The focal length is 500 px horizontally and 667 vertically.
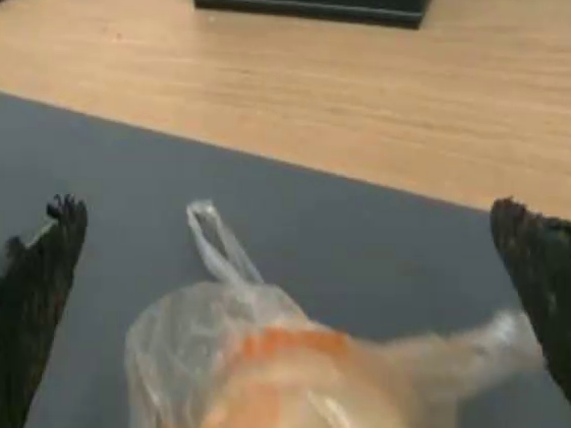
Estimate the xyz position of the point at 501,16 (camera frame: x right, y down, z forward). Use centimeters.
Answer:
(14.1, -9.7, 33.5)

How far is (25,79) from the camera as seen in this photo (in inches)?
14.56

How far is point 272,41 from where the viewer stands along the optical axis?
0.355 meters

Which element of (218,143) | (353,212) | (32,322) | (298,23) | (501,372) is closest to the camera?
(32,322)

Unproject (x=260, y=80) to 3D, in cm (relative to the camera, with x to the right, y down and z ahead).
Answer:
(-1.7, -6.5, 32.5)

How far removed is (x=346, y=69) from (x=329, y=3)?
93 millimetres

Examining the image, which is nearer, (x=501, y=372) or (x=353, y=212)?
(x=501, y=372)

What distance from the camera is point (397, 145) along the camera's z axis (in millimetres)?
264

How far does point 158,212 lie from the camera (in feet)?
0.828

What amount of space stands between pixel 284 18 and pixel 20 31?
9.68 inches

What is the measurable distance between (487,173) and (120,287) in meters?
0.177

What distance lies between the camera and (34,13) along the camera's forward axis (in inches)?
18.00

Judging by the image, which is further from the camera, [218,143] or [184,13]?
[184,13]

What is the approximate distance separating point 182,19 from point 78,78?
3.63 inches

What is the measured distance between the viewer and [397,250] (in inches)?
8.62

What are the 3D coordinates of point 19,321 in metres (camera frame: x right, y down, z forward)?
(-0.051, 0.016, 0.092)

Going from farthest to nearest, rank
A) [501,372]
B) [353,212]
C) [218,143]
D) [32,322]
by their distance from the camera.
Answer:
[218,143] > [353,212] > [501,372] > [32,322]

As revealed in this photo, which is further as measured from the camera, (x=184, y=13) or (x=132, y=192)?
(x=184, y=13)

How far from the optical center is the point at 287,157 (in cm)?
26.9

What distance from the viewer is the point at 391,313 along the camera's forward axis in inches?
7.84

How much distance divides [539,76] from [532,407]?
6.67 inches

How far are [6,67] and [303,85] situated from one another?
25.4 centimetres

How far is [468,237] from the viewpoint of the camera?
218mm
